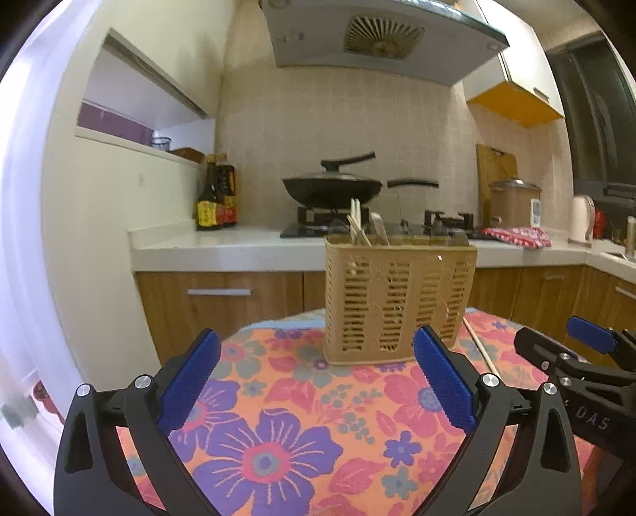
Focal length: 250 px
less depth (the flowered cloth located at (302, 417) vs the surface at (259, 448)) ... The surface at (259, 448)
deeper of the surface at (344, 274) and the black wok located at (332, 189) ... The black wok located at (332, 189)
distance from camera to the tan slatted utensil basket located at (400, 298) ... 25 centimetres
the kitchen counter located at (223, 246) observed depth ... 44 centimetres
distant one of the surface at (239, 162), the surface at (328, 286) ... The surface at (239, 162)
